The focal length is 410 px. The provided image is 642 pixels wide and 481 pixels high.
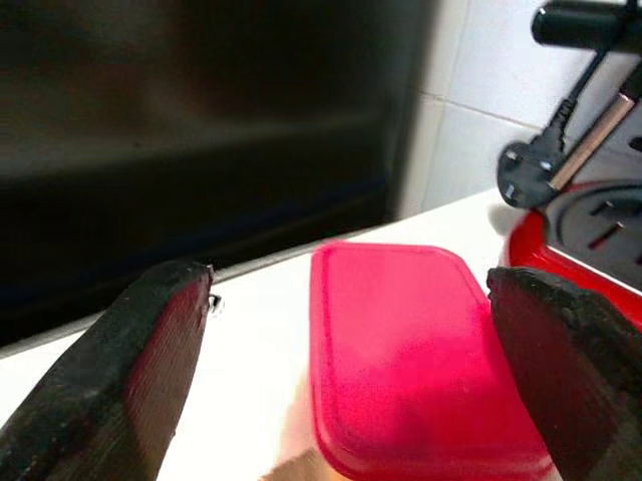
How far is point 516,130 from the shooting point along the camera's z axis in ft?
1.476

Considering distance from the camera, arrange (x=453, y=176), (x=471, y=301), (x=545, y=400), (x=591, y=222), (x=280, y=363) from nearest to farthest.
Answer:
1. (x=545, y=400)
2. (x=471, y=301)
3. (x=280, y=363)
4. (x=591, y=222)
5. (x=453, y=176)

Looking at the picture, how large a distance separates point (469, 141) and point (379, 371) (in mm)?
449

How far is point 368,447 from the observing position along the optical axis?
0.095m

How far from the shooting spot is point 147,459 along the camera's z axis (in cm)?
6.5

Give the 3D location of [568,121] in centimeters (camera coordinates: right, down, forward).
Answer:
(16.4, -7.5, 26.5)

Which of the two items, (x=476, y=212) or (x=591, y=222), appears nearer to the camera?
(x=591, y=222)

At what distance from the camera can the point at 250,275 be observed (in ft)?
0.859

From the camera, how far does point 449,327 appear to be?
0.129 metres

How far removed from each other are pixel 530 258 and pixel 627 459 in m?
0.195

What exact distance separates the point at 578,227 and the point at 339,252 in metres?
0.183

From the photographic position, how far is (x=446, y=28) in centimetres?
47.4

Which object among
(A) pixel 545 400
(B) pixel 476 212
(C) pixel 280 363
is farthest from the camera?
(B) pixel 476 212

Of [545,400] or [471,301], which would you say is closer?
[545,400]

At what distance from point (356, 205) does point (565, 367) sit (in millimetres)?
430

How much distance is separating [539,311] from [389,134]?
0.419m

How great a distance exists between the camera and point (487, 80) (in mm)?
458

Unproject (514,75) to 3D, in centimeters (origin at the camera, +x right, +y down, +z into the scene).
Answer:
(20.9, -17.1, 43.2)

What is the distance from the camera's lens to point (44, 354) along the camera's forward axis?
19.7cm

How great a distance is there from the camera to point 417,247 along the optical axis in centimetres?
17.3

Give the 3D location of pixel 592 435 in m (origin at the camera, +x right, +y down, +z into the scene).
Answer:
(0.043, 0.032, 0.064)

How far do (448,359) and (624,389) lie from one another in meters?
0.062

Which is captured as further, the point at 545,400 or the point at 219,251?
the point at 219,251
